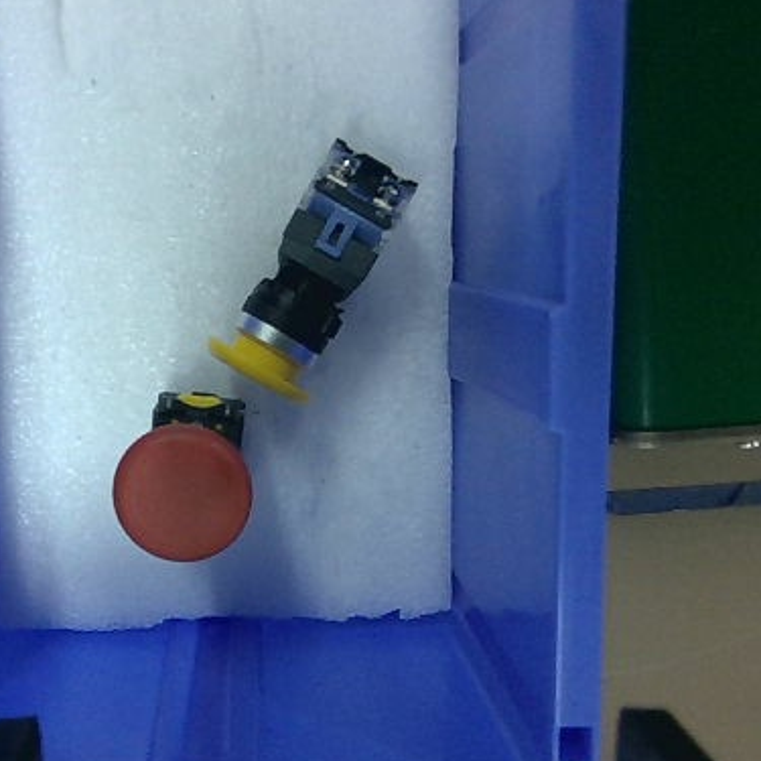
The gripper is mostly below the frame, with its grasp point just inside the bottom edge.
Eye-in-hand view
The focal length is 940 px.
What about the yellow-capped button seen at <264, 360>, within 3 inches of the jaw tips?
no
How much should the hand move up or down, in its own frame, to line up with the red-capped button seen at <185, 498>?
0.8 inches up
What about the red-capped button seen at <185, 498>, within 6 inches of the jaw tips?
yes
